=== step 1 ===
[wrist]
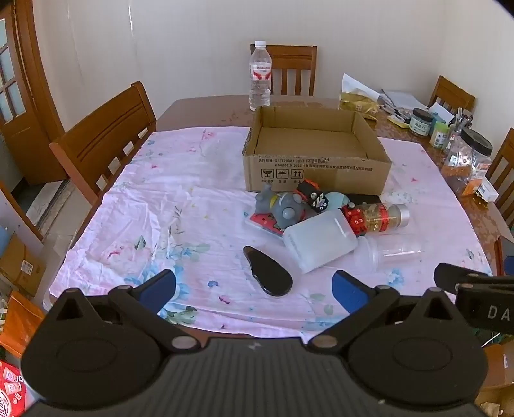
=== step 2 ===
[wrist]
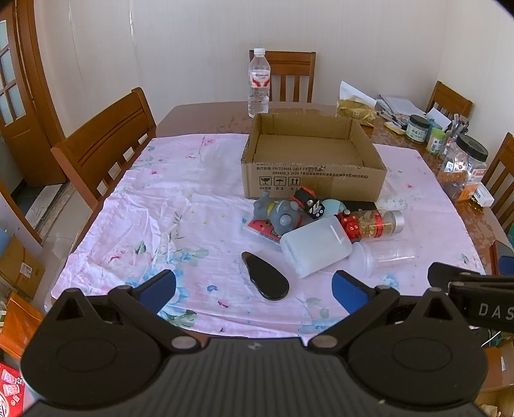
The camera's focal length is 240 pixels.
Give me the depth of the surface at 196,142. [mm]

The surface at 196,142 sits about 574 mm away.

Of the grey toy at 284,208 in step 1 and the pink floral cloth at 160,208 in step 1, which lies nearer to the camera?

Pretty sure it's the grey toy.

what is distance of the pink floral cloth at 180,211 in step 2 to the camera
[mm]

It's 403 mm away.

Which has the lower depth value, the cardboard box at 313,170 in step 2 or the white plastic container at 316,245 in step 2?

That's the white plastic container.

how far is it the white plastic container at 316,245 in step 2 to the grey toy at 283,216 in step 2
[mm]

My estimate is 64 mm.

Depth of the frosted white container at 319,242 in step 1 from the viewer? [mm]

Looks like 288 mm.

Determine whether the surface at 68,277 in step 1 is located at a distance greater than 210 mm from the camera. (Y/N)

Y

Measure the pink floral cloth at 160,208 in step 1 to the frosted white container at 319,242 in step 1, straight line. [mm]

About 265 mm.

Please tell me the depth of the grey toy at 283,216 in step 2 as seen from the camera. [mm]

About 333 mm from the camera.

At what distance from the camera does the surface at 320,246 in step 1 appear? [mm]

286 mm, roughly.

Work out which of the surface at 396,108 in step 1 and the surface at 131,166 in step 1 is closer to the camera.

the surface at 131,166 in step 1

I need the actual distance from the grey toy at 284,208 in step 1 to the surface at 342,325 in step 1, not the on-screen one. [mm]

Around 262 mm, point to point.

